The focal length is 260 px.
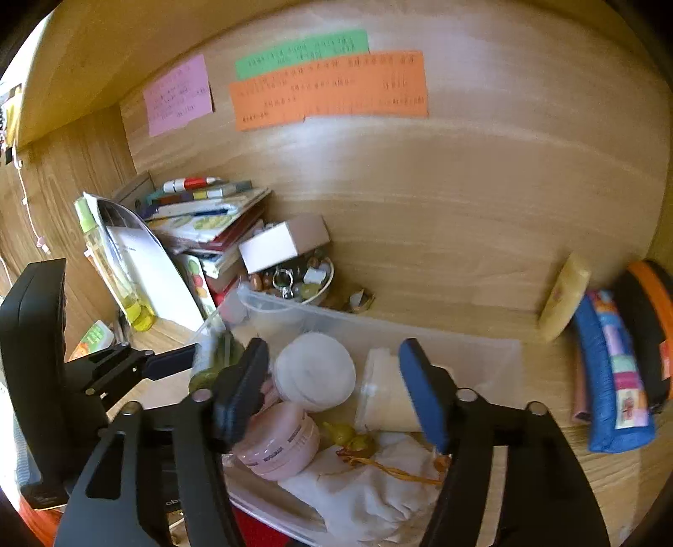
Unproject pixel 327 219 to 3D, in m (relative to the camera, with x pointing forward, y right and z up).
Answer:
(0.290, -0.005, 0.068)

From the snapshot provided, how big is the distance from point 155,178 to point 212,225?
241 mm

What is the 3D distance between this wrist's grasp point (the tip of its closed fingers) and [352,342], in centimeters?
8.7

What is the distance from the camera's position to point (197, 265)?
247 millimetres

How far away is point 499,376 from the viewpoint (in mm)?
161

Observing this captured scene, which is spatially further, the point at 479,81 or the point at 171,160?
the point at 171,160

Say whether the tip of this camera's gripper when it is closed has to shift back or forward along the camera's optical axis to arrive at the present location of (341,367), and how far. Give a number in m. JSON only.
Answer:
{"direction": "forward", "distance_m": 0.073}

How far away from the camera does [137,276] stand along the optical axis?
11.65 inches

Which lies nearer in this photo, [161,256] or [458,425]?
[458,425]

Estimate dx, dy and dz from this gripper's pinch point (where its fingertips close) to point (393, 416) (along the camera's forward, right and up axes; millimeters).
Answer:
(21, 39, -53)

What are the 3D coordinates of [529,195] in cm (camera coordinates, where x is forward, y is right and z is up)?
(18.8, 19.0, 8.1)

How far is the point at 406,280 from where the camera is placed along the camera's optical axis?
0.300 m

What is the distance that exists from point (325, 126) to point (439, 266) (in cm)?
19.3

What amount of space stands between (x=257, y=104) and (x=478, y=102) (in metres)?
0.221

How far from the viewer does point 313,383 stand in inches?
7.29

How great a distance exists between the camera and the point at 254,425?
15.2 cm

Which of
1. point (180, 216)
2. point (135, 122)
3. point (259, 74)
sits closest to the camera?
point (259, 74)

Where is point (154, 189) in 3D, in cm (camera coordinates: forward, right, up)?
(34.9, -30.4, 15.3)

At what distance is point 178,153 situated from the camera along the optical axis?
0.295m

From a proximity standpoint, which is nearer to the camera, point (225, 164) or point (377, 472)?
point (377, 472)

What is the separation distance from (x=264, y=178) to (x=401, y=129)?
0.165m

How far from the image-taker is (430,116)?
0.185 metres

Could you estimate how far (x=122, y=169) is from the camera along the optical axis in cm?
31.1

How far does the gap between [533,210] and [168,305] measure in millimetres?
444

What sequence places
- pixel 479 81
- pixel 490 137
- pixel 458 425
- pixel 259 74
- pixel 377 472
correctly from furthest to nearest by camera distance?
pixel 259 74 > pixel 490 137 > pixel 479 81 > pixel 377 472 > pixel 458 425

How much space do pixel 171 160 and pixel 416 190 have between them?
344 mm

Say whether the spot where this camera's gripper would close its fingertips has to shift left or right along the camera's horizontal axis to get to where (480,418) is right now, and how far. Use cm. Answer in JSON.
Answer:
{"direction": "right", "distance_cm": 4.4}
